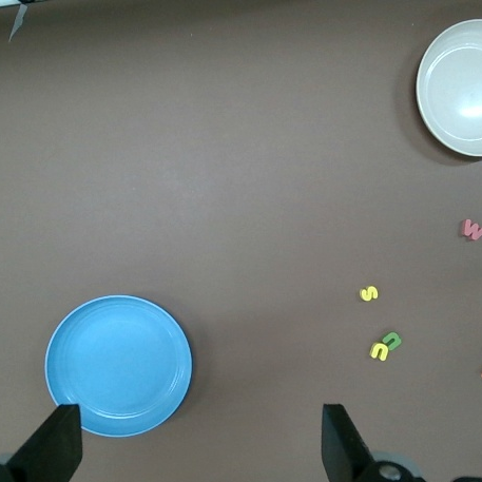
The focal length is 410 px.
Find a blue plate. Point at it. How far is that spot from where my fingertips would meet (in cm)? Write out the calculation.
Where the fingertips would meet: pixel (203, 412), depth ≈ 16.4 cm
Blue plate: pixel (118, 361), depth ≈ 57.9 cm
Forward = object depth - fingertip depth = 57.9 - 16.4 = 41.5 cm
Right of the fingertips ≈ -14.6 cm
Down from the fingertips ≈ 8.4 cm
Distance = √(forward² + right² + down²) = √(41.5² + (-14.6)² + 8.4²) = 44.8 cm
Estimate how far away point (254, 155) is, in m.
0.588
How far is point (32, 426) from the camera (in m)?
0.578
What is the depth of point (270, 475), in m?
0.610
